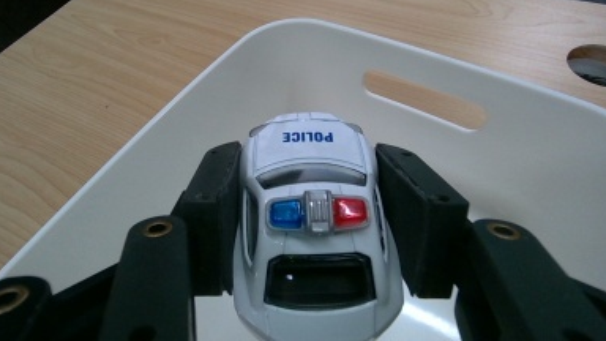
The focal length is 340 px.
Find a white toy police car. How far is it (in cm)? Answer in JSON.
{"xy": [317, 278], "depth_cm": 7.5}
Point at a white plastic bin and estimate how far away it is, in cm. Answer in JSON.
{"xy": [529, 164], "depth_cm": 18.1}
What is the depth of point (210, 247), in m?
0.072
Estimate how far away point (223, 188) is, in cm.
7.5
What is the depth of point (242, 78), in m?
0.209
